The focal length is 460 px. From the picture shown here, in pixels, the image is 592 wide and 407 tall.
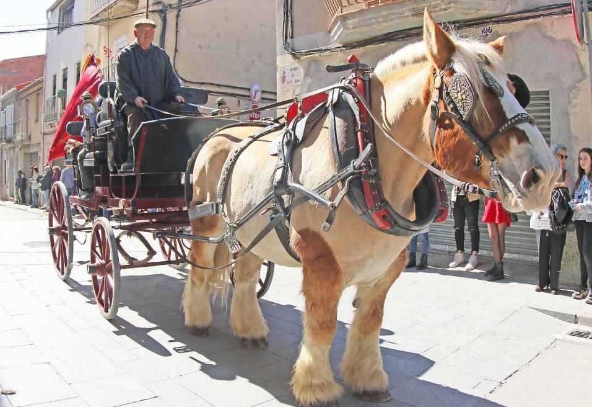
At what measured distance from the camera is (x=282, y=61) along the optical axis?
948cm

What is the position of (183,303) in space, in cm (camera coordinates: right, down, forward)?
(-103, 92, 426)

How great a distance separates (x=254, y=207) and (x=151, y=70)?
8.43ft

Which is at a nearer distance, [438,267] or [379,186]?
[379,186]

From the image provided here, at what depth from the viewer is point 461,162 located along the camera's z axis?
7.03 ft

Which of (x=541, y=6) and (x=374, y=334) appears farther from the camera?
(x=541, y=6)

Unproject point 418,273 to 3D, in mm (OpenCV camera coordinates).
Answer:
(1834, 1049, 6879)

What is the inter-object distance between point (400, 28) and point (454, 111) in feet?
19.9

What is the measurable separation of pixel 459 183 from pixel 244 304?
2433mm

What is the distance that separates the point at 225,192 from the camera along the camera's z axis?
357cm

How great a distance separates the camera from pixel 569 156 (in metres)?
6.14

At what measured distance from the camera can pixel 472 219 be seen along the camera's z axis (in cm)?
683

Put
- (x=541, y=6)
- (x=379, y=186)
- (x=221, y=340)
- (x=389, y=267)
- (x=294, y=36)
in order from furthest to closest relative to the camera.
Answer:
1. (x=294, y=36)
2. (x=541, y=6)
3. (x=221, y=340)
4. (x=389, y=267)
5. (x=379, y=186)

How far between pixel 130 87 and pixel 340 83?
105 inches

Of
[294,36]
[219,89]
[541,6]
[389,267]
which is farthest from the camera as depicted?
[219,89]

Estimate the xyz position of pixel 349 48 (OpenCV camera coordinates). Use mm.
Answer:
(967, -2797, 8348)

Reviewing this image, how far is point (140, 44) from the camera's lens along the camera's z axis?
4.86 metres

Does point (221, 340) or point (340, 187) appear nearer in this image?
point (340, 187)

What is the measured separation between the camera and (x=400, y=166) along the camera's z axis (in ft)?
8.27

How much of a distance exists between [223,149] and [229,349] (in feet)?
5.43

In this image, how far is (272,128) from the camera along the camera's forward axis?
3.54 meters

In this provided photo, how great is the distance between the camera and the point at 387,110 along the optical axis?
2.53 meters

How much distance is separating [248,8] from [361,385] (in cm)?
1540
